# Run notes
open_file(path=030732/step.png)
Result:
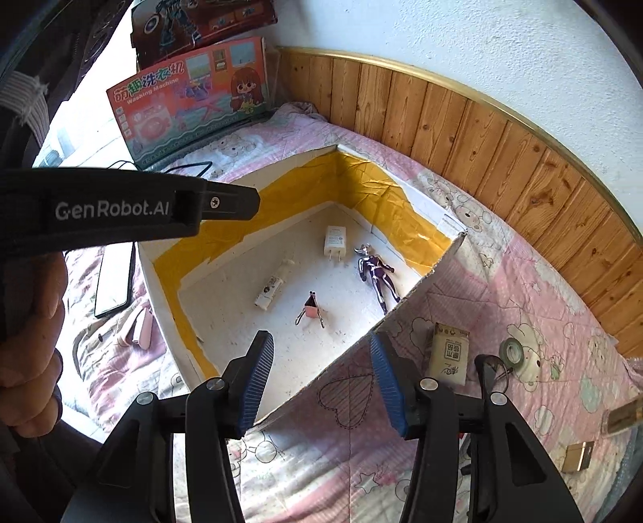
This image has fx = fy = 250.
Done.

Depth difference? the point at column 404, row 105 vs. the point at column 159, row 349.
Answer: 17.7 centimeters behind.
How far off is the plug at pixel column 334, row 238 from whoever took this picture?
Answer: About 35.2 centimeters.
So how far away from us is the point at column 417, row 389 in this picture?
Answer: I'd estimate 7.5 centimeters.
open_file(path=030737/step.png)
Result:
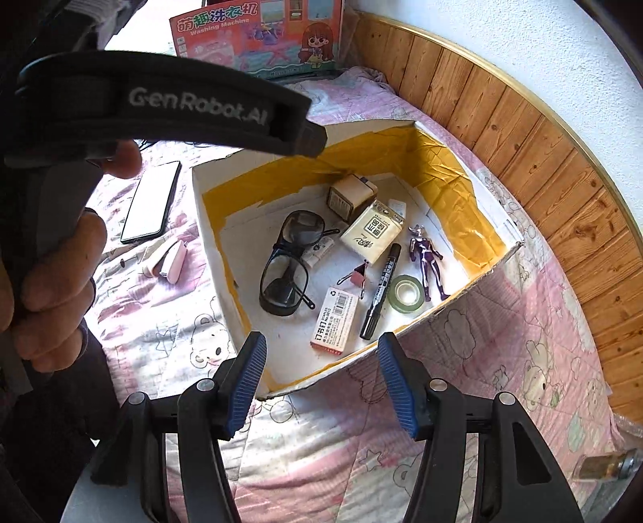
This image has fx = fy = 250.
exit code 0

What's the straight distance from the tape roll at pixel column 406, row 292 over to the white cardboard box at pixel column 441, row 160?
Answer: The distance is about 18.4 centimeters.
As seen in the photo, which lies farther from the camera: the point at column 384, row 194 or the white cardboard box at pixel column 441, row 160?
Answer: The point at column 384, row 194 is farther.
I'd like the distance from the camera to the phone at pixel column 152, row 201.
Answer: 33.1 centimeters from the camera.
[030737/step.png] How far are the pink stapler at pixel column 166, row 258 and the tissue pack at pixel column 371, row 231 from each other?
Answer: Somewhere around 26.6 centimeters.
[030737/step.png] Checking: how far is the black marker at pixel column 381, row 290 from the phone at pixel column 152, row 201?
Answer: 38.3 centimeters or so.
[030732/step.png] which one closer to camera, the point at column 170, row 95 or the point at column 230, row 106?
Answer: The point at column 170, row 95 is nearer the lens.
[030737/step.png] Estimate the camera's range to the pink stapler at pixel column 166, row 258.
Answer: About 27.8 centimeters from the camera.
